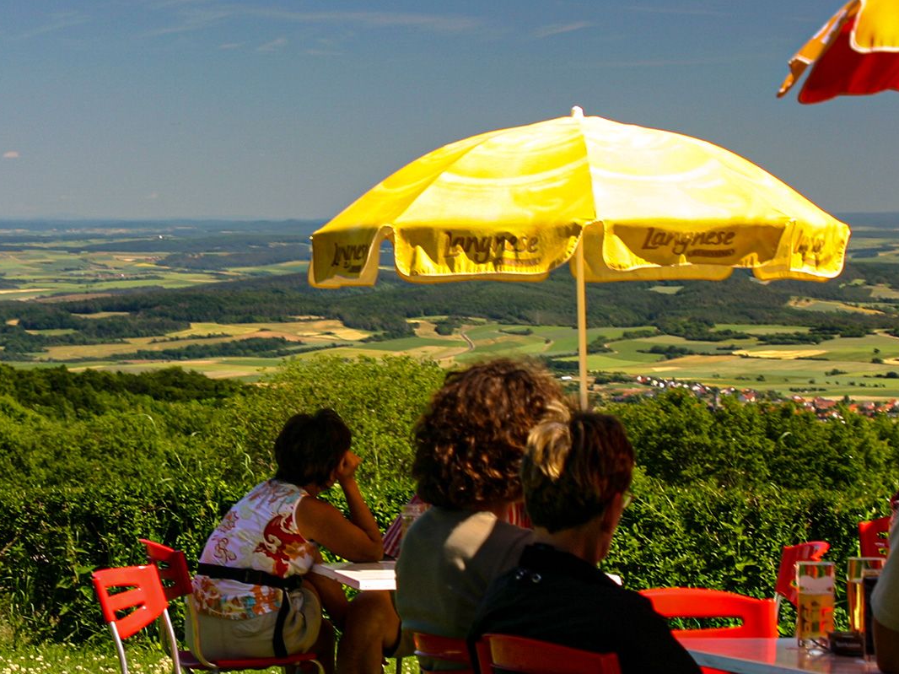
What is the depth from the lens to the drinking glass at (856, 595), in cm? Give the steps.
Edge pixels: (874, 556), (851, 631)
Physical span across the view: about 18.4 cm
Span in pixels = sqrt((874 - 851)^2 + (631 - 556)^2) = 78 px
Focal length: about 1440 px
Distance = focal length * physical span / span in pixels = 1440 * 18.4 / 78 = 339.7 cm
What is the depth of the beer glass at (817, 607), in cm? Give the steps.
Edge pixels: (815, 561), (814, 652)
Physical span across the view: about 22.6 cm
Span in pixels = sqrt((815 - 814)^2 + (652 - 561)^2) = 91 px
Distance = focal length * physical span / span in pixels = 1440 * 22.6 / 91 = 357.6 cm
